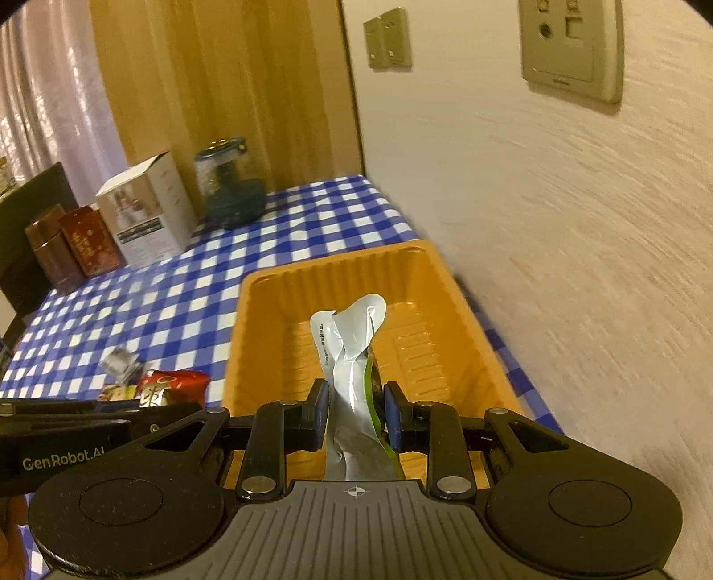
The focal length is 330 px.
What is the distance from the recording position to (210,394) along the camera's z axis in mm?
335

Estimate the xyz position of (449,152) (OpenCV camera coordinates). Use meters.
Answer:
(0.106, -0.175, 0.336)

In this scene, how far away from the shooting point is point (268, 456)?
0.219ft

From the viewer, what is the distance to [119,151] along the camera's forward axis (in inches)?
46.71

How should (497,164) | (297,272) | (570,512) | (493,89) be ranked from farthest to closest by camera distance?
(297,272) > (497,164) > (493,89) > (570,512)

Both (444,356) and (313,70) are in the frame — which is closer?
(444,356)

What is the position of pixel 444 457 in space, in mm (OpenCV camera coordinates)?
(20, 33, 66)

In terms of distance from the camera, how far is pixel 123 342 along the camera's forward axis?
0.425m

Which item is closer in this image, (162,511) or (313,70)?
(162,511)

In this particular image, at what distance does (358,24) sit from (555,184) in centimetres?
51.0

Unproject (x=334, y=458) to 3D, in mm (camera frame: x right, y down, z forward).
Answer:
(-8, 60, 123)

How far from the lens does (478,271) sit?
35.6cm

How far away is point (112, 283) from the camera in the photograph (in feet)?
1.853

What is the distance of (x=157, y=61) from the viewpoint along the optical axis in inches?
17.50

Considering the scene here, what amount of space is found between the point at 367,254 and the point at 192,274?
0.336m

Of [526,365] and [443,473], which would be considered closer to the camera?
[443,473]

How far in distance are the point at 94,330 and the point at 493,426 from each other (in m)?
0.626

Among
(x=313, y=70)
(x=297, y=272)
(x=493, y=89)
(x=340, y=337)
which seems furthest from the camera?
(x=313, y=70)

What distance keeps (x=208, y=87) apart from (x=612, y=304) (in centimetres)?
73.4

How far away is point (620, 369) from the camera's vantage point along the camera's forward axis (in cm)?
17.1

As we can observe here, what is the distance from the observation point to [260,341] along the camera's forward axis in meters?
0.325

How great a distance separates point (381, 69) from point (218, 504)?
567mm

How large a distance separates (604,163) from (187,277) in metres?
0.579
